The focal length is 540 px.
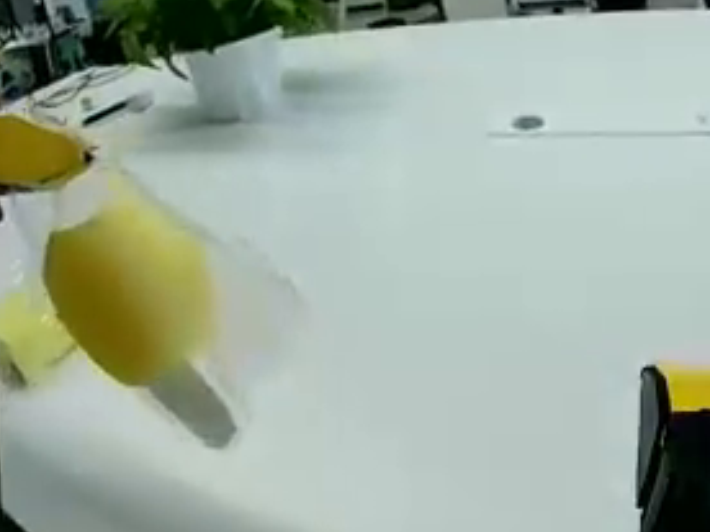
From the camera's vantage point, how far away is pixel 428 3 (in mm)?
3312

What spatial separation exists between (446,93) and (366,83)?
6.99 inches

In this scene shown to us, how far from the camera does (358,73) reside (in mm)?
937

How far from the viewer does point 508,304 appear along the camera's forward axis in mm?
372

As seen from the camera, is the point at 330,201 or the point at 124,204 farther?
the point at 330,201

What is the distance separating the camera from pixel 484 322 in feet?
1.192

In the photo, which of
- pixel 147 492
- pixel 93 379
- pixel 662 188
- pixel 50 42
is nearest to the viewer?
pixel 147 492

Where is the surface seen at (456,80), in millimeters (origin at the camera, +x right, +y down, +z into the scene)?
(163, -284, 803)

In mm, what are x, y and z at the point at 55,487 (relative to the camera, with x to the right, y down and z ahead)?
(-184, 154, 291)

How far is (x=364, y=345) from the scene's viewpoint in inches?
14.55

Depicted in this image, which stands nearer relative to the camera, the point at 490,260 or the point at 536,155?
the point at 490,260

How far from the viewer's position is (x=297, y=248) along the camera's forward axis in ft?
1.610

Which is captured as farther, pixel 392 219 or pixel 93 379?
pixel 392 219

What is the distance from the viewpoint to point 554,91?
2.236 ft

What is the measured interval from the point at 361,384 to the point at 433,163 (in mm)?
311

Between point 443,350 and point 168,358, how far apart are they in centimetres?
20.3

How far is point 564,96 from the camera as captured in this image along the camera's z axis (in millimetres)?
662

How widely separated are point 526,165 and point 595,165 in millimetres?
73

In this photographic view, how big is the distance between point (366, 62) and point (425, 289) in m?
0.718

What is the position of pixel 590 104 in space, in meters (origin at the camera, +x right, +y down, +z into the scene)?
(0.302, -0.191, 0.620)

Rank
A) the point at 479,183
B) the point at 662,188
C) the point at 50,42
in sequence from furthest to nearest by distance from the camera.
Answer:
1. the point at 50,42
2. the point at 479,183
3. the point at 662,188

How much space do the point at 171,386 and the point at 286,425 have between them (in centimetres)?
13.5

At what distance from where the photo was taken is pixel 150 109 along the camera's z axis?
1038 mm
